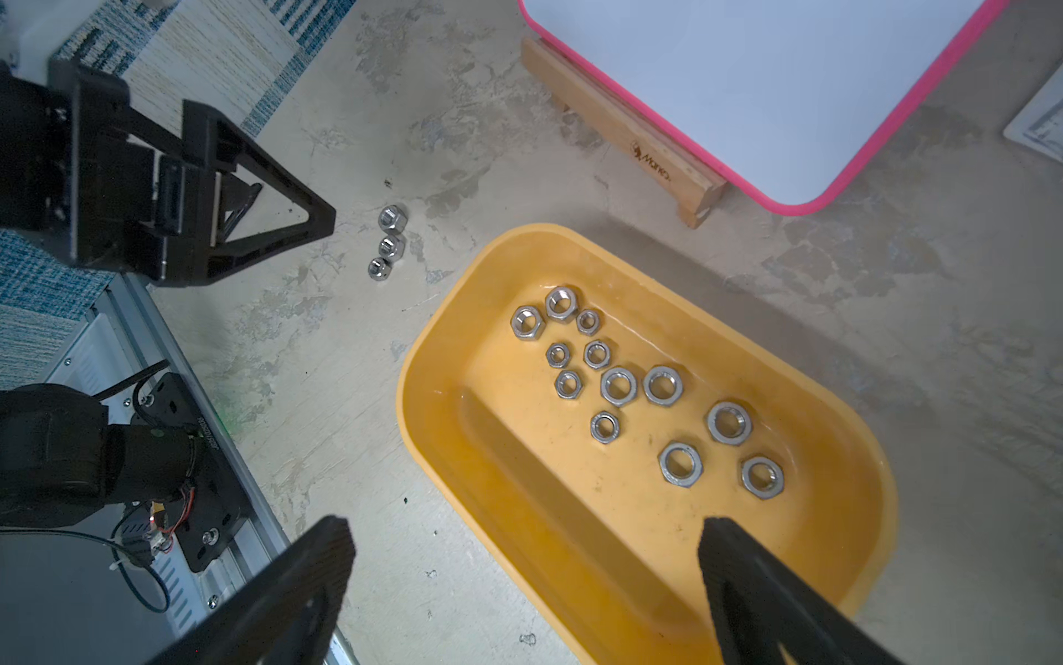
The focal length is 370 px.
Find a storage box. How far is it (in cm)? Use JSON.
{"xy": [419, 402], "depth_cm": 25.7}
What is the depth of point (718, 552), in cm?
9.1
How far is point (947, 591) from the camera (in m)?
0.191
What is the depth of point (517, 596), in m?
0.256
